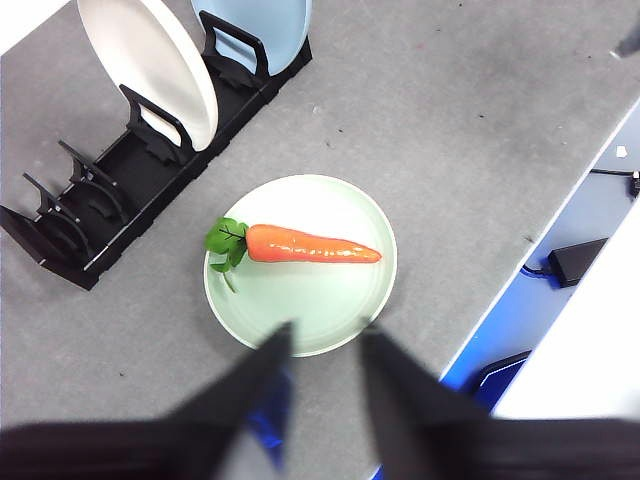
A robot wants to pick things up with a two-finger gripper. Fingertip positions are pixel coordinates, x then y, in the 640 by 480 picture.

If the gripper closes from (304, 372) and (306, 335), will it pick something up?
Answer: Yes

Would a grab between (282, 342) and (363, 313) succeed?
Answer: No

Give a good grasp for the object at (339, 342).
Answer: [[287, 359], [372, 333]]

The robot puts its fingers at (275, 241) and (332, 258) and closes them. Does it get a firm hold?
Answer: No

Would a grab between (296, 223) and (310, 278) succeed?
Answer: Yes

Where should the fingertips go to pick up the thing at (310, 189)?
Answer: [[290, 225], [304, 274]]

